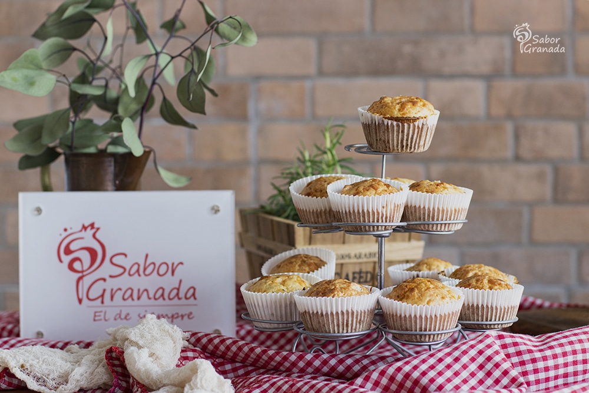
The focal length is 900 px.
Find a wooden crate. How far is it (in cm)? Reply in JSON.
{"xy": [344, 246], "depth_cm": 94.9}
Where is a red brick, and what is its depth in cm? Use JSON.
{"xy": [413, 56], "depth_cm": 128.0}
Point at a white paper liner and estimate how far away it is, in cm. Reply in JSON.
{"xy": [337, 312], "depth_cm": 75.8}
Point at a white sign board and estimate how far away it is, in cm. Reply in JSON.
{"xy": [125, 261], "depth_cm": 86.9}
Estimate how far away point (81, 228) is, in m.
0.87
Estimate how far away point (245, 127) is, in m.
1.28
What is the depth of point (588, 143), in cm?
128.7
